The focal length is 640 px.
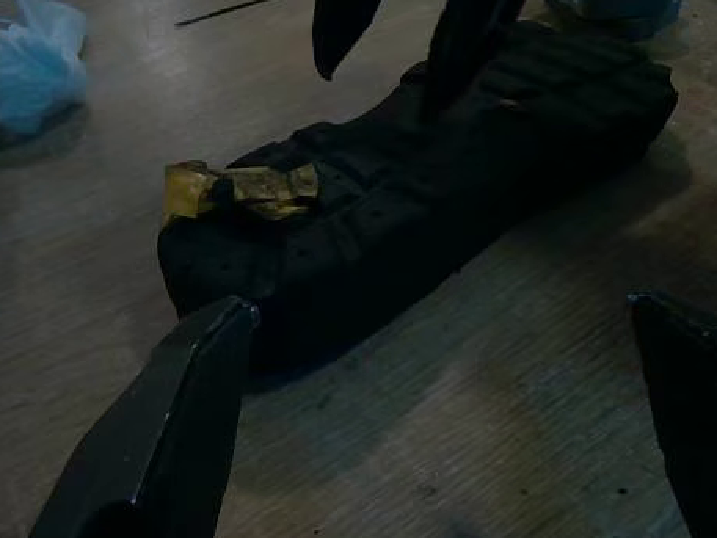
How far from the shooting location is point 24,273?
0.259 meters

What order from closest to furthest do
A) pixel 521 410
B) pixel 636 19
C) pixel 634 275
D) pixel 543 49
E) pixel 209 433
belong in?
pixel 209 433 → pixel 521 410 → pixel 634 275 → pixel 543 49 → pixel 636 19

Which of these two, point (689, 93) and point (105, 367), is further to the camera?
point (689, 93)

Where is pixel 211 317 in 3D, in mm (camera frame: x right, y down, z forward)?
(-21, 7, 95)

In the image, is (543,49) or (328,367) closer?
(328,367)

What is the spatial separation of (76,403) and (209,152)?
132 millimetres

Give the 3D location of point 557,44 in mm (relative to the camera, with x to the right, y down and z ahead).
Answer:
(86, -97, 270)

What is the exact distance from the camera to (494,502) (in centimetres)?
16.0

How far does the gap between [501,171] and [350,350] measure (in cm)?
7.7

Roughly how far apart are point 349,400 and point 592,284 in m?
0.086

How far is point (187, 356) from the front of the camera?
0.278 feet

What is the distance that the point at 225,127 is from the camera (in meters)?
0.312

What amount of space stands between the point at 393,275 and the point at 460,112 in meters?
0.075

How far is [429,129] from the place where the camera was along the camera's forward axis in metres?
0.226

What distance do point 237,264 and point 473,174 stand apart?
3.19 inches

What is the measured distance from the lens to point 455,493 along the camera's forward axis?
0.534 feet

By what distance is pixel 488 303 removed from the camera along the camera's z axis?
20.5 centimetres

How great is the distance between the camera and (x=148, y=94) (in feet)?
1.144

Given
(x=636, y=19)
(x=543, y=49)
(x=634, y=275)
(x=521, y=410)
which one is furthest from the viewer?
(x=636, y=19)

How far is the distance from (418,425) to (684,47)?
0.806 ft

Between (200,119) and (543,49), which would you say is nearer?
(543,49)

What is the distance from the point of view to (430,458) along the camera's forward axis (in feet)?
0.557

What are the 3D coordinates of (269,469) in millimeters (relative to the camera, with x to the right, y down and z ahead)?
(-23, 53, 175)
